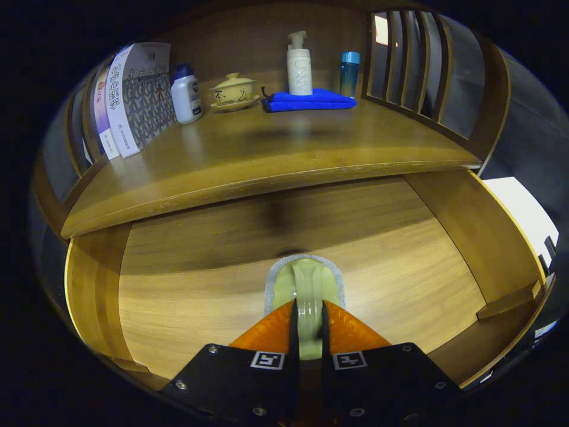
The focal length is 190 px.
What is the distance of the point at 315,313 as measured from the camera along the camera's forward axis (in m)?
0.12

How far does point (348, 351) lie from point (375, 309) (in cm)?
11.0

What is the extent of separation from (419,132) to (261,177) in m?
0.22

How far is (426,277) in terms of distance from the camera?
0.17 metres

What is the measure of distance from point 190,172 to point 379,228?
0.724 ft

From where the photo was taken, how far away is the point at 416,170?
0.446ft

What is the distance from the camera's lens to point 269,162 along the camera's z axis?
0.456 feet

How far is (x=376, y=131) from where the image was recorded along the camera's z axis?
18.2 centimetres

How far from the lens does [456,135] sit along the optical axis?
16.6 centimetres

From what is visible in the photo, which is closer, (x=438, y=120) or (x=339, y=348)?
(x=339, y=348)

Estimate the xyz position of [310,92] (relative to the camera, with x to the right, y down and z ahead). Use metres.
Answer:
(0.037, -0.248, 0.279)

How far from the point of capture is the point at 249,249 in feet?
0.72

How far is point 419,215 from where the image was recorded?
23.1 cm

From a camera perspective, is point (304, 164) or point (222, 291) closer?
point (304, 164)

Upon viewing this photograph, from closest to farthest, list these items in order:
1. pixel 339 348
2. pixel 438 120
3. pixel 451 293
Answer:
pixel 339 348, pixel 451 293, pixel 438 120

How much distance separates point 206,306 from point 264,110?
307 millimetres

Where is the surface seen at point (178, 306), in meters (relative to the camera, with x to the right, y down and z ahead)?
(-0.123, 0.116, 0.169)

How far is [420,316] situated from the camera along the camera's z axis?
0.14m

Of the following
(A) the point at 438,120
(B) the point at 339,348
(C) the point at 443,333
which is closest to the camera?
(B) the point at 339,348

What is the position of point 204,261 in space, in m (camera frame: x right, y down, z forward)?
(-0.096, 0.063, 0.210)

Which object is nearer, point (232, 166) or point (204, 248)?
point (232, 166)

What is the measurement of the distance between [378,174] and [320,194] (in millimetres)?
141

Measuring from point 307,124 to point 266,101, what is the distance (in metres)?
0.13
